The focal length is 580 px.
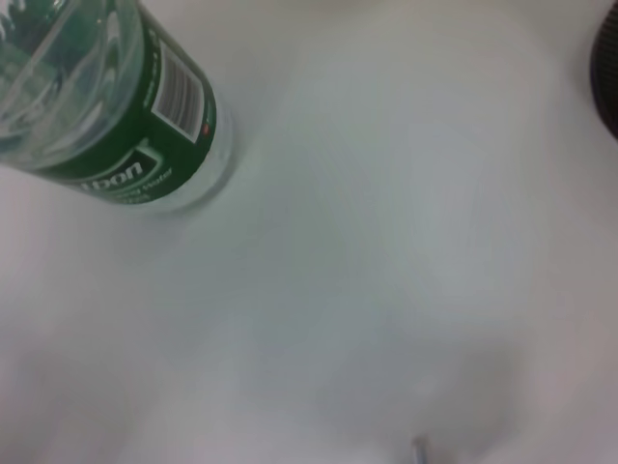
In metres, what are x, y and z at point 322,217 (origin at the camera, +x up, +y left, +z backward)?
(0.006, -0.002, -0.217)

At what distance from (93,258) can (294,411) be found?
9.8 cm

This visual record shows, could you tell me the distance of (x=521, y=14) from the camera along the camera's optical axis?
21.6 cm

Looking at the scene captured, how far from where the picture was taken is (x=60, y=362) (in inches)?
8.91

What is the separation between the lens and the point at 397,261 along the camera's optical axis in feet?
0.689

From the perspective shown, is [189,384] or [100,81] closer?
[100,81]

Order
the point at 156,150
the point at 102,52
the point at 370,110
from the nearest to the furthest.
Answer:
the point at 102,52
the point at 156,150
the point at 370,110

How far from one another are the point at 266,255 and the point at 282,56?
78 millimetres

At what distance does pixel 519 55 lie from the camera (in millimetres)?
214

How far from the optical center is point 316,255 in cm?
21.5

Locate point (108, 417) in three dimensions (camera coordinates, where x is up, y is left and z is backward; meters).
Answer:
(-0.068, 0.077, -0.220)

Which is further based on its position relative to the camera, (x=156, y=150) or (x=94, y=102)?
(x=156, y=150)

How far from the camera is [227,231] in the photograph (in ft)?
0.730

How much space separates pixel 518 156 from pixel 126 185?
0.133 meters

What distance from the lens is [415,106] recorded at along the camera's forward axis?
21.7cm

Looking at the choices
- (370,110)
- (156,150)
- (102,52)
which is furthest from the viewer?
(370,110)

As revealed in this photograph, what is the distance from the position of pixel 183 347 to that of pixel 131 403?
2.8 centimetres

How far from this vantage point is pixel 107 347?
22.4 cm

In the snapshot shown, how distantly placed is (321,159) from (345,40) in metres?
0.048

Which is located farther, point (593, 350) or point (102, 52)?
point (593, 350)

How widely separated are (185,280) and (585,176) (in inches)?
5.85

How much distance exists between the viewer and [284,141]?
22.4 centimetres

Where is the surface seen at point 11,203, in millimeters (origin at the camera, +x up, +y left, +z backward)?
(12, 124, -240)
